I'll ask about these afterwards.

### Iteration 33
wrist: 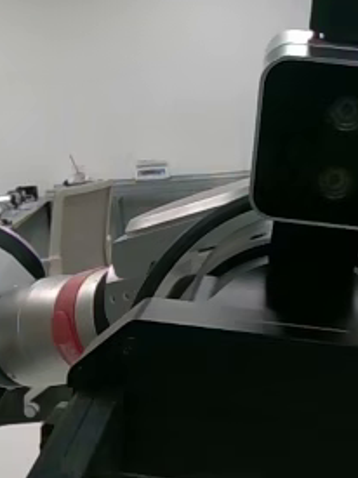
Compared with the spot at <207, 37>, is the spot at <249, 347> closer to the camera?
Yep

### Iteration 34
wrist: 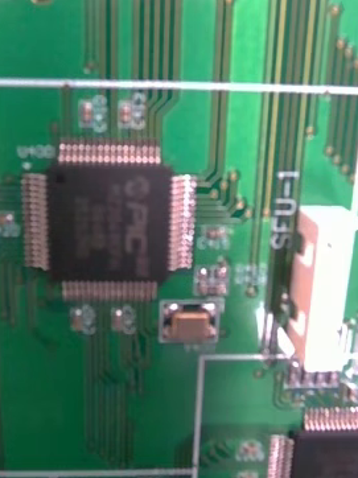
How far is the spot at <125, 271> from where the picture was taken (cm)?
Roughly 4 cm from the viewpoint.
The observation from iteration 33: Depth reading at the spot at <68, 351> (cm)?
Roughly 47 cm.
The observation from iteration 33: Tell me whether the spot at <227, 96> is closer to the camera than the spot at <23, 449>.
Nope
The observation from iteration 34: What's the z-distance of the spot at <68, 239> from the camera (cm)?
Somewhere near 4 cm.
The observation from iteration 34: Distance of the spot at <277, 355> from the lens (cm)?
Maybe 5 cm.
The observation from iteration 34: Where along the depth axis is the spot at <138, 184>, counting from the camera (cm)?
4 cm.
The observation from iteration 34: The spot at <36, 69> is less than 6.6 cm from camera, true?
Yep
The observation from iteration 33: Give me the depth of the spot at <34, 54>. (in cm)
It's roughly 527 cm from the lens.
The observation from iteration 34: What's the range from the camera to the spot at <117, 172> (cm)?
Roughly 4 cm from the viewpoint.
